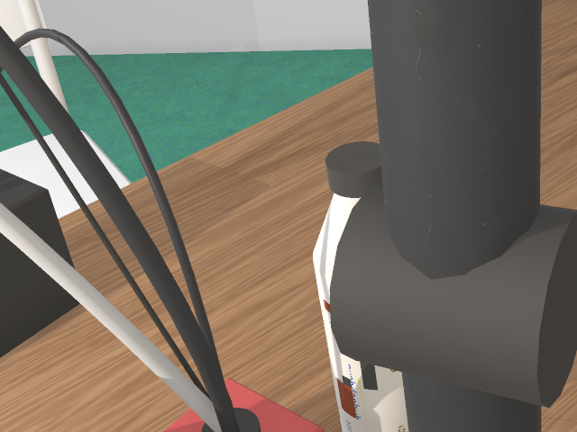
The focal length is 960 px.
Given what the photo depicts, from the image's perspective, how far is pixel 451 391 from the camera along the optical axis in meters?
0.36

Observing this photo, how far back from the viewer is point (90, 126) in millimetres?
2847

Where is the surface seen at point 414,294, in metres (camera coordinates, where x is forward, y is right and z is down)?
(0.340, 0.045, 0.028)

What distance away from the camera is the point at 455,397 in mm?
363

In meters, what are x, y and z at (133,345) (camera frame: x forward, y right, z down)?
(0.442, -0.071, 0.059)

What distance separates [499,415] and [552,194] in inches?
14.61

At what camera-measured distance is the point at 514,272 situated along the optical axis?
32.5 cm

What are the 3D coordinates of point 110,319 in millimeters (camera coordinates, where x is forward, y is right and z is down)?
(434, -80, 47)

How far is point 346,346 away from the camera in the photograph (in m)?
0.37

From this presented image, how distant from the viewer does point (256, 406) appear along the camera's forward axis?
0.50m

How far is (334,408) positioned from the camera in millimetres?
557

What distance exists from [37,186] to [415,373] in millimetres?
354

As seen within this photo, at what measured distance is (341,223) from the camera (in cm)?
45.0

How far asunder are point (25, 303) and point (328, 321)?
257mm

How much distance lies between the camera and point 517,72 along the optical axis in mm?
301

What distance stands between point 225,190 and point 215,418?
0.34 metres

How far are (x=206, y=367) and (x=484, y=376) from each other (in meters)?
0.13
